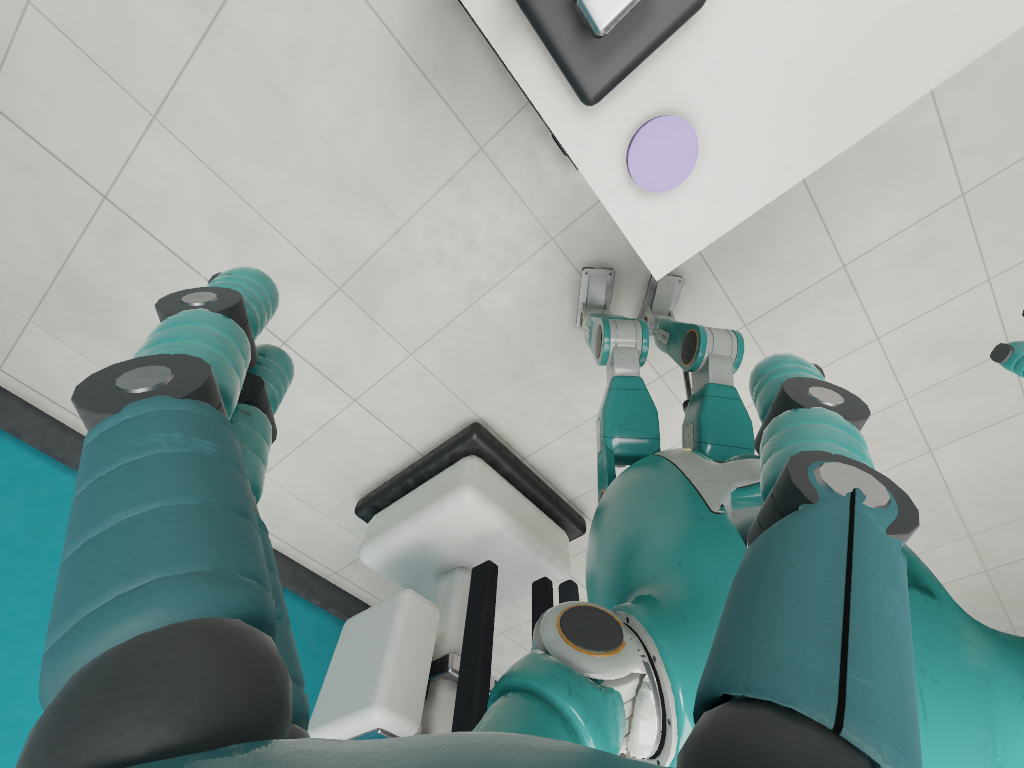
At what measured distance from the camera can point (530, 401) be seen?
159.2 cm

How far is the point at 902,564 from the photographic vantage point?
0.067 meters

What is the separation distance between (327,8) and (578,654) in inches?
53.12

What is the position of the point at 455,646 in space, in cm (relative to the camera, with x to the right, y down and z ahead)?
(-17.7, 82.2, 140.0)

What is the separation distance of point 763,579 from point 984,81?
64.19 inches

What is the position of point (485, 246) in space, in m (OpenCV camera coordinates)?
(-0.077, -0.400, 1.300)

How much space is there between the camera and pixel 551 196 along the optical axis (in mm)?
1219

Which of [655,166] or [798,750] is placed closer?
[798,750]

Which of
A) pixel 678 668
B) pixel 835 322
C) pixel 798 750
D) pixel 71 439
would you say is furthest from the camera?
pixel 71 439

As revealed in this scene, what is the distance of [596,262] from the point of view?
131.3 centimetres

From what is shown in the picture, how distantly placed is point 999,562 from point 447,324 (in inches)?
102.42

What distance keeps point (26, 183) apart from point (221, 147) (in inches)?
23.55

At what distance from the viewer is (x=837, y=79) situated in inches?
11.46

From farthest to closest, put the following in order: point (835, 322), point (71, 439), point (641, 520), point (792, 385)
point (71, 439), point (835, 322), point (641, 520), point (792, 385)

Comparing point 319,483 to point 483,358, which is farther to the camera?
point 319,483

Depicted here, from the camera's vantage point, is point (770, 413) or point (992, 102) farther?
point (992, 102)

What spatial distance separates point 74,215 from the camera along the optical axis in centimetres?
129.6

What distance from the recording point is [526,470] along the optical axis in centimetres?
170.6

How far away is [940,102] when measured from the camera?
1.072 meters

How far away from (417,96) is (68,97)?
893 millimetres

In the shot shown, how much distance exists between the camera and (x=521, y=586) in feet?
5.547

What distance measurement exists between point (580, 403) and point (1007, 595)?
7.625 feet

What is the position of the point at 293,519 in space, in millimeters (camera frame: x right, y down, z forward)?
(-972, 602, 1987)
